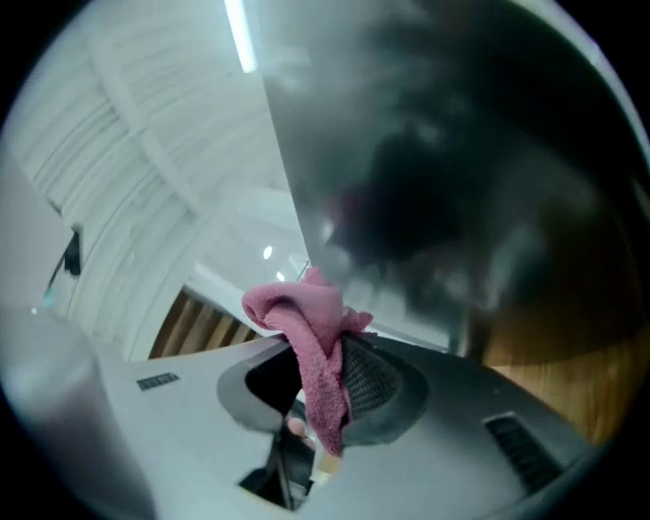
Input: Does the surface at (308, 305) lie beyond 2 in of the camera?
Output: yes
